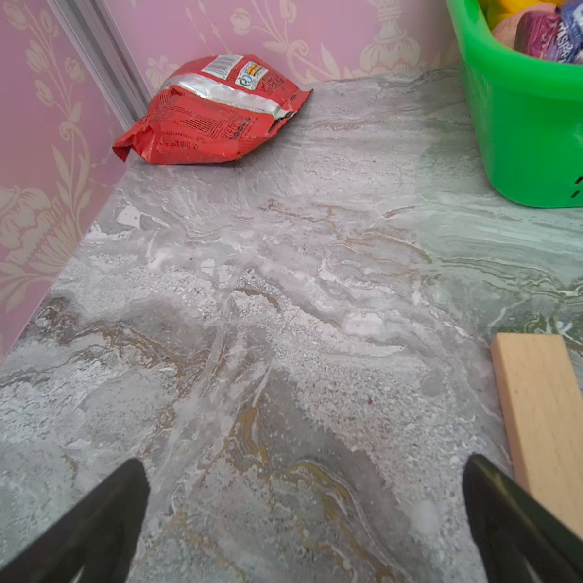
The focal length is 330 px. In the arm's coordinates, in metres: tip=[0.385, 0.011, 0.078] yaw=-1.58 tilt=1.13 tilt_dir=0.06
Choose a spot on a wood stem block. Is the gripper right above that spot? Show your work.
Wood stem block: at (549, 428)
Going straight down, the gripper lands at: (327, 502)
Error right in the picture ≈ 0.096 m
Error up in the picture ≈ 0.021 m
Picture right, in the arm's axes = (cos(yaw), sin(yaw)) = (cos(-1.58), sin(-1.58)) = (-0.009, -1.000)
Picture up, in the arm's axes = (-sin(yaw), cos(yaw)) = (1.000, -0.009)
Move = error right × picture right + error up × picture up = 0.096 × (-0.009, -1.000) + 0.021 × (1.000, -0.009) = (0.020, -0.096) m
Goal = tip + move = (0.385, 0.011) + (0.020, -0.096) = (0.405, -0.085) m
Distance to move = √(0.020² + (-0.096)²) = 0.098 m
Lined up (within 0.02 m)? 0.098 ≥ 0.02, so no
